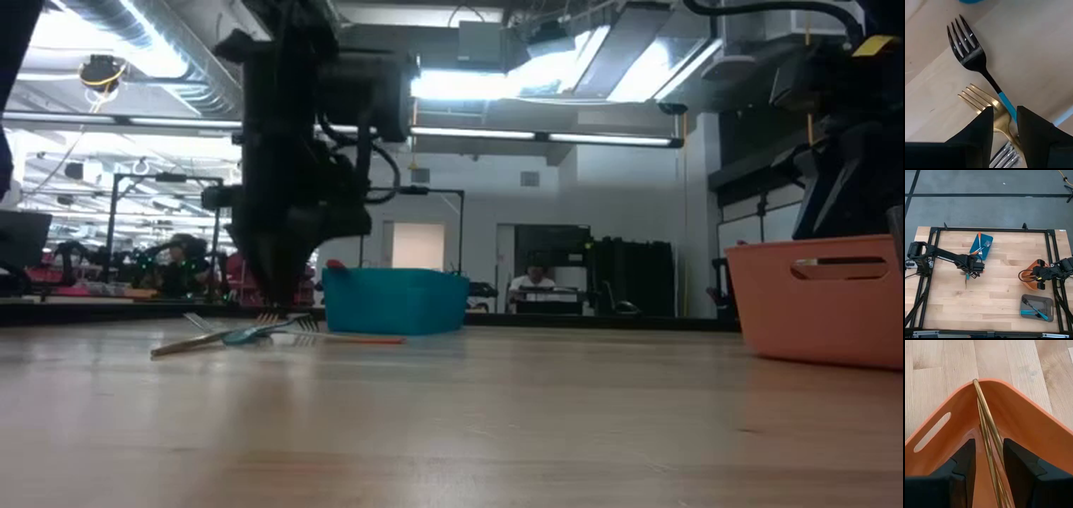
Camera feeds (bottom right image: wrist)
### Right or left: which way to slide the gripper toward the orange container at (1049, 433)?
right

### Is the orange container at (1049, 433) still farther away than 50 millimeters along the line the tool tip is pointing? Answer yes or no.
no

